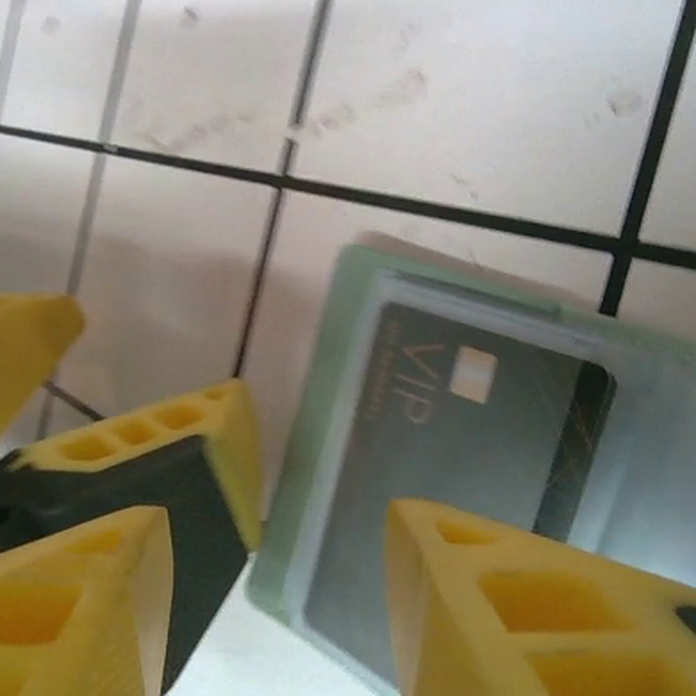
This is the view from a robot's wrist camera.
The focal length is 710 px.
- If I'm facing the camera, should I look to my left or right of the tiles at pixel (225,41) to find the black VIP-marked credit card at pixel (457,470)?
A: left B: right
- A
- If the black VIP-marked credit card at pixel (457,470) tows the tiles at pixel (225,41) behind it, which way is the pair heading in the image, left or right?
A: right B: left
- A
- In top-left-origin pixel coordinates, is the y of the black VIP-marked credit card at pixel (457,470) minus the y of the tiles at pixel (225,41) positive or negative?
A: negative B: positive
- B
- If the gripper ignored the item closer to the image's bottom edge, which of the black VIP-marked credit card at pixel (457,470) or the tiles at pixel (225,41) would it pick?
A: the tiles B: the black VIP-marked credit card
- A
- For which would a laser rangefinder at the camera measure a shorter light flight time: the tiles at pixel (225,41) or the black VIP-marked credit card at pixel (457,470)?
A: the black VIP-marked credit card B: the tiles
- A
